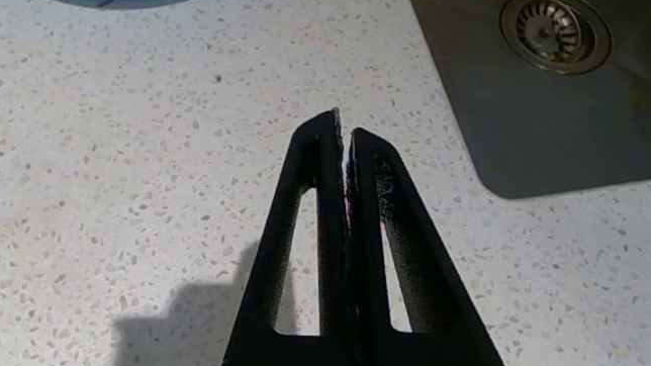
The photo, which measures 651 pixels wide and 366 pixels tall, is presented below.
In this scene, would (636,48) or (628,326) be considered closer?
(628,326)

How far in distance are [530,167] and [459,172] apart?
295 mm

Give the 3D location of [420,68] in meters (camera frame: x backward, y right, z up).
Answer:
(-0.366, 0.051, 0.064)

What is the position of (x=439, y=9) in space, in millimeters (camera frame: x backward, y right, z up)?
(-687, 117, 181)

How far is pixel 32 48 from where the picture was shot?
34.1 centimetres

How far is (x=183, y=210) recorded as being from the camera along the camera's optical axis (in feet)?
1.003

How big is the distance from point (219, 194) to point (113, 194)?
1.99 inches

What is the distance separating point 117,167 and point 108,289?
0.063m

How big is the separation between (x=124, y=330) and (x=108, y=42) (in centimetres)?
16.1

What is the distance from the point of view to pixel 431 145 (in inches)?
13.41

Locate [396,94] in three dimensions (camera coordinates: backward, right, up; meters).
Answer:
(-0.355, 0.038, 0.048)

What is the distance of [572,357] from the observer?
0.294 meters

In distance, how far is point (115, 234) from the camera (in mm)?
296

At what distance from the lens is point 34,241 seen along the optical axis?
28.9cm

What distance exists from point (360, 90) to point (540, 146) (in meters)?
0.318

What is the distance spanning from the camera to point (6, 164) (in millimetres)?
306

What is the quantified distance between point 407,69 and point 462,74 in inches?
11.77

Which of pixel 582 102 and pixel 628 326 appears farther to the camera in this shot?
pixel 582 102

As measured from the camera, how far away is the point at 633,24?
708mm

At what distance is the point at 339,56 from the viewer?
365 millimetres

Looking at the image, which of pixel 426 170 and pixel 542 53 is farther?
pixel 542 53
